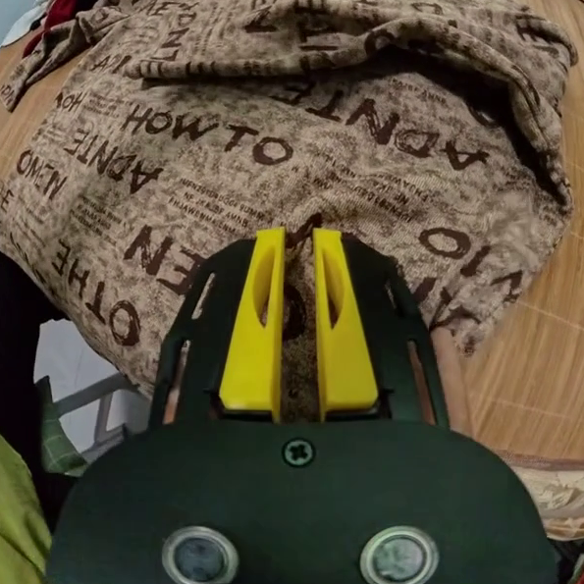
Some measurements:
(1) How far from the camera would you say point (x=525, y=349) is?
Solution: Roughly 14.1 cm from the viewpoint.
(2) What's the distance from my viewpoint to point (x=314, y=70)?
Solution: About 17.9 cm.
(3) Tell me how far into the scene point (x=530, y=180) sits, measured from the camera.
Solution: Point (x=530, y=180) sits about 15.0 cm away.
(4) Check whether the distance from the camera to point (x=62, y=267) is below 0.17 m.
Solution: No
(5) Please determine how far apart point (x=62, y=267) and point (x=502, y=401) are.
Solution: Roughly 39.5 cm in a straight line.
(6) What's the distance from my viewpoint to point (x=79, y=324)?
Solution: It's about 23.8 cm away.
